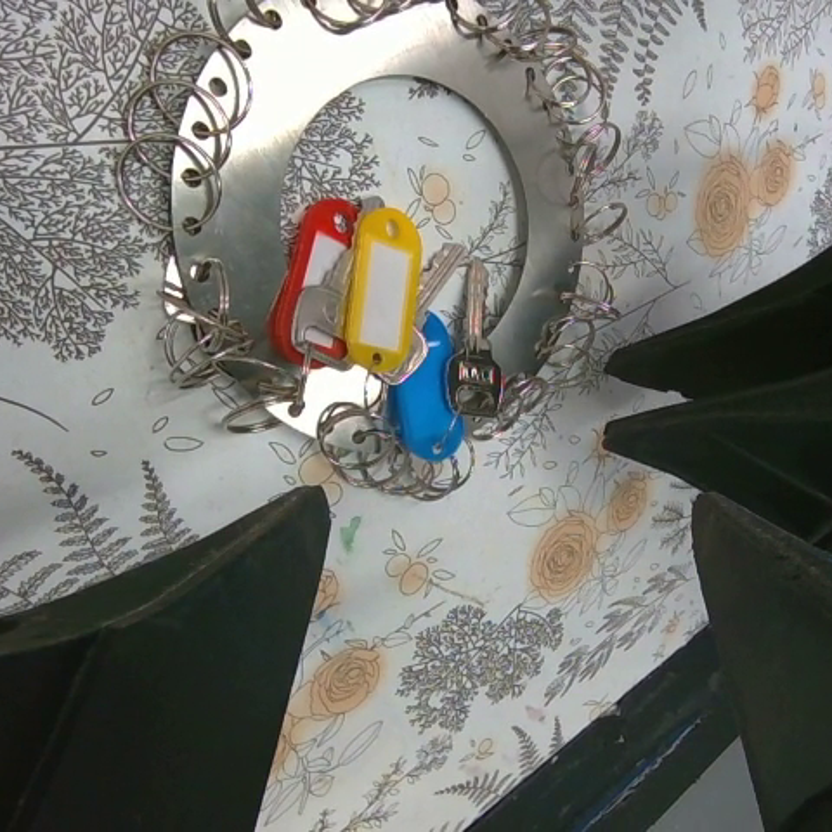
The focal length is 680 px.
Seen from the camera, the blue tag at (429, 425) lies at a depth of 0.215 meters.
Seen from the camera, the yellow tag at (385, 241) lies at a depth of 0.199 meters.
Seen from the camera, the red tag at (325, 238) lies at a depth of 0.190 meters.
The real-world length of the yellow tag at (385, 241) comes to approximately 0.047 meters.
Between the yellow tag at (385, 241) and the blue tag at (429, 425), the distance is 0.057 meters.
